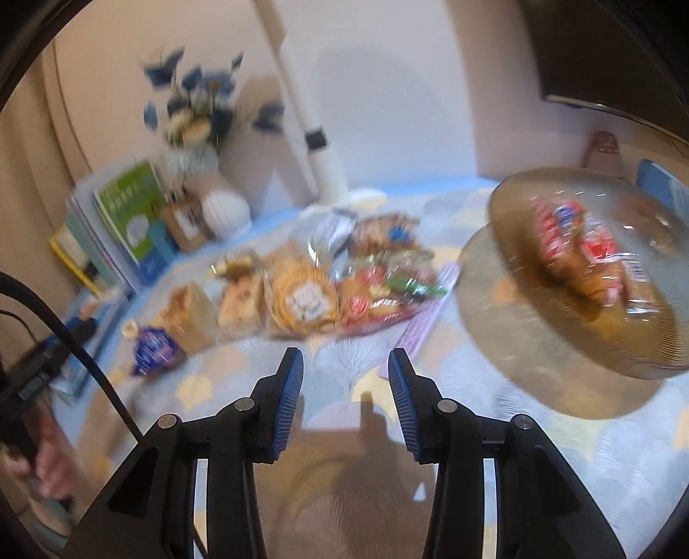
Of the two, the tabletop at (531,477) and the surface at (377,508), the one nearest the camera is the tabletop at (531,477).
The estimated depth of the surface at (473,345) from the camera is 18.3cm.
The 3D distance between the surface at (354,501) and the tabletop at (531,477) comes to 12.3cm.
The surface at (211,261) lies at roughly 41.9cm from the camera.
